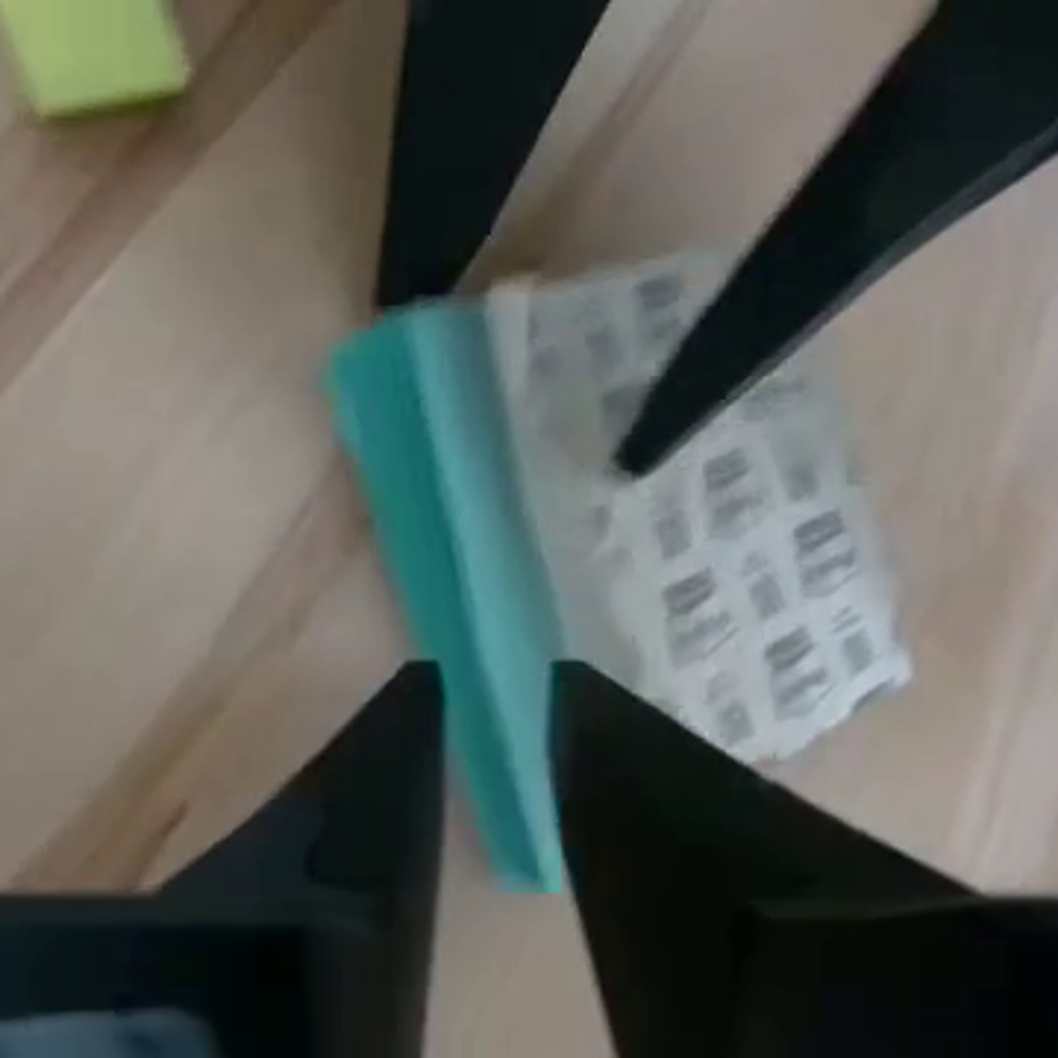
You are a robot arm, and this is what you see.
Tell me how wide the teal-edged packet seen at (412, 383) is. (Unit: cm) 2.0
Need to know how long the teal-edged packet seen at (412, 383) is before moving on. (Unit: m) 0.079
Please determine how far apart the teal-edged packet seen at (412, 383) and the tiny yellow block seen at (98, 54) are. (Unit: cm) 5.6
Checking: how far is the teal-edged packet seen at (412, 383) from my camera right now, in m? 0.123
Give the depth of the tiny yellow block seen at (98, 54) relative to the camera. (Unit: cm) 11.7
